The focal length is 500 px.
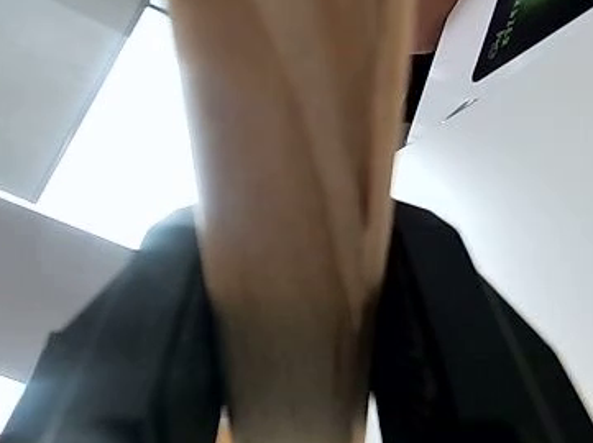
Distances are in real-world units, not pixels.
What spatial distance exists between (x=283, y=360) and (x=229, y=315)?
0.036 feet

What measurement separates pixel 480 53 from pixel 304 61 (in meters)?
0.676

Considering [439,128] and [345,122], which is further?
[439,128]

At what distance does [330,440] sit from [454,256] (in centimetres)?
3.7

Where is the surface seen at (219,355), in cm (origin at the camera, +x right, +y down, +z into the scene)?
(-1.1, 1.9, 7.4)

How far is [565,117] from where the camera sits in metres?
0.427

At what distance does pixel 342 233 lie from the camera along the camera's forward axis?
63 mm

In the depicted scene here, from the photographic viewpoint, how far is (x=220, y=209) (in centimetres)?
6.2

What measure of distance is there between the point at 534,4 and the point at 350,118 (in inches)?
24.48

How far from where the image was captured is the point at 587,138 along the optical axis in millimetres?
391

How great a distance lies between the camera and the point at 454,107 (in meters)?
0.663

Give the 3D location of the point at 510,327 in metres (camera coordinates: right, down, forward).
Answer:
(0.026, 0.013, 0.062)

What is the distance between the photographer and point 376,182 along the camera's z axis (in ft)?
0.200

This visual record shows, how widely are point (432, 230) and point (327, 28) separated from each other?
3.5 cm

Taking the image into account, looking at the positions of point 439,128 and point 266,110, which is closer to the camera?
point 266,110

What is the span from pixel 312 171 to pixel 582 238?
0.355 metres

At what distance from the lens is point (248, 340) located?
0.072m

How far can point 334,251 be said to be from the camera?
64mm

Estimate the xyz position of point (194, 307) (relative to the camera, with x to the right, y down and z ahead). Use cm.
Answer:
(-1.3, 1.1, 6.5)

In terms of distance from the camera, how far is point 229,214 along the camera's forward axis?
6.2cm
